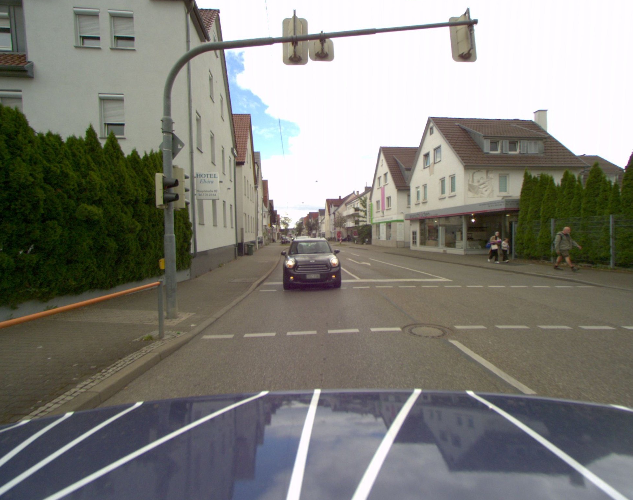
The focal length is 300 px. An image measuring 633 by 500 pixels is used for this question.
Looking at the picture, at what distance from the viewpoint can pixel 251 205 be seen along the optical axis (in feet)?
90.8

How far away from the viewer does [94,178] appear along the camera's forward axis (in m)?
6.31

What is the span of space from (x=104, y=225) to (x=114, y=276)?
4.19 ft

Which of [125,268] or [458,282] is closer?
[125,268]

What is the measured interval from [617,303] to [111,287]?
12379mm

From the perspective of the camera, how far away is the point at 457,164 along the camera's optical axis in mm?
21380

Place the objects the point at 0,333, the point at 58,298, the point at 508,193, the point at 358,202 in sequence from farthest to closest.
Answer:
the point at 358,202, the point at 508,193, the point at 58,298, the point at 0,333

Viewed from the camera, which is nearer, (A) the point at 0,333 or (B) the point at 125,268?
(A) the point at 0,333

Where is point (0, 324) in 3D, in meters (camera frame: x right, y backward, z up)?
(-5.31, -5.06, -1.24)

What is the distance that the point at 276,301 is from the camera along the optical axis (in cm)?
805

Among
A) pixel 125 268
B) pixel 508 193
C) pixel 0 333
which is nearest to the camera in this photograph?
pixel 0 333

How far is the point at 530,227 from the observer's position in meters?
15.1

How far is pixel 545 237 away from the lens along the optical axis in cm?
1418

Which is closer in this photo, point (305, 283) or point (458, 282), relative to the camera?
point (305, 283)

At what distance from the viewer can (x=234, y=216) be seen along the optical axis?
19290 mm

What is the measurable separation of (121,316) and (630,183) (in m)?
16.8

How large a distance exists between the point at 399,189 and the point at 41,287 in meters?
31.6

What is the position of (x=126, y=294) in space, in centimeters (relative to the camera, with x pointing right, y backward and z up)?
(-488, -769, -113)

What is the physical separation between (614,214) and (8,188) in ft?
58.0

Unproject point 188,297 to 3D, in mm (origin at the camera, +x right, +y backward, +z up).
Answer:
(-3568, -8385, -1320)

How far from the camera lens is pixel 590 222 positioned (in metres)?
12.2

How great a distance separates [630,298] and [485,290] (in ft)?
11.2

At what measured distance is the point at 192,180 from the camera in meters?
10.5
